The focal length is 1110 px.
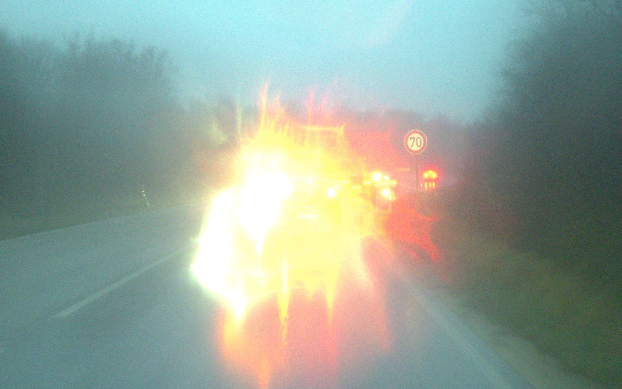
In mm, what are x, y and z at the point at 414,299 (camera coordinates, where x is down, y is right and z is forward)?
(3317, 3264, 34246)

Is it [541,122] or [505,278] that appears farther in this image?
[541,122]

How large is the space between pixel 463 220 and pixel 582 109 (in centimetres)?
511

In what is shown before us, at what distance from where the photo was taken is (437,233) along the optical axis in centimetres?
3396

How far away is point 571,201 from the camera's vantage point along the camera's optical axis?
1139 inches

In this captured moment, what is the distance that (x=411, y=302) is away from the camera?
1349 inches

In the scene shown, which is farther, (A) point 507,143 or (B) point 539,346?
(A) point 507,143

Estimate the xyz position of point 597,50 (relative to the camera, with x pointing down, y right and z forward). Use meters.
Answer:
(-4.33, 8.99, 34.53)

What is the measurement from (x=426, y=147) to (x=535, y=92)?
593cm

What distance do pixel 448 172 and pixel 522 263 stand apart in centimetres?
1629

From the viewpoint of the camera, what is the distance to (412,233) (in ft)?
112

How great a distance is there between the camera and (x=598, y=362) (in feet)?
29.8

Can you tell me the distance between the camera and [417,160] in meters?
34.2

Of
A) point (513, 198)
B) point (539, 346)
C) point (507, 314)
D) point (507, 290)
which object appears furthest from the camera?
point (513, 198)

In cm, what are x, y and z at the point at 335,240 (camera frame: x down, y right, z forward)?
(116, 63, 2610)

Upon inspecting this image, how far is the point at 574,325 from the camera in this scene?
1134 cm

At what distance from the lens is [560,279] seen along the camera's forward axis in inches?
626

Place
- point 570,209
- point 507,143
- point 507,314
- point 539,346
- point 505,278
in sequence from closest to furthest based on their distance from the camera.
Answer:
1. point 539,346
2. point 507,314
3. point 505,278
4. point 570,209
5. point 507,143

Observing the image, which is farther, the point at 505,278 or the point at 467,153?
the point at 467,153

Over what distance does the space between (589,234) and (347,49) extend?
11439 mm

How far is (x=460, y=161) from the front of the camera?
33.8 meters

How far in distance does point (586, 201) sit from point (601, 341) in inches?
754

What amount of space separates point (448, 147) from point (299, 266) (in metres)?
9.58
